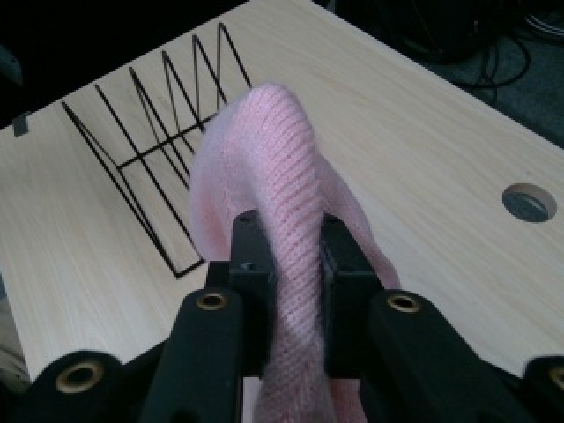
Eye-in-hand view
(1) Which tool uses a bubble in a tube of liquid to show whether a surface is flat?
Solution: A spirit level
(2) Tell me the distance from the viewpoint to the ribbed pink hat seen at (288, 185). In mm, please.
Solution: 87 mm.
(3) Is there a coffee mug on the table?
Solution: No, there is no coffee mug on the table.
(4) Looking at this photo, what's the depth of the point at (154, 80)? In mm, please.
Solution: 584 mm.
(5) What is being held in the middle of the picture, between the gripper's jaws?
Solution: A pink knitted hat
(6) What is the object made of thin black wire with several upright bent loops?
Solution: It is a wire rack.
